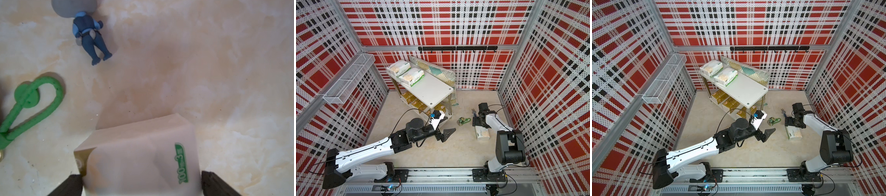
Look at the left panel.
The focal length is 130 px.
<question>what's the side-to-side gap from the fingers to the green-looped keychain located at column 33, row 107
A rough figure will do. Say it as you would aloud.</question>
<answer>four inches left</answer>
<question>If I want the jaws centered on the green-looped keychain located at column 33, row 107 vertically in the wrist view, how far up or down do I go? A rough figure will do. Say it as you would aloud.</question>
<answer>one inch up</answer>
<question>How far ahead of the fingertips is the green-looped keychain located at column 33, row 107, measured along the gripper's pointing direction? A rough figure will do. Say it as you would aloud.</question>
<answer>two inches</answer>
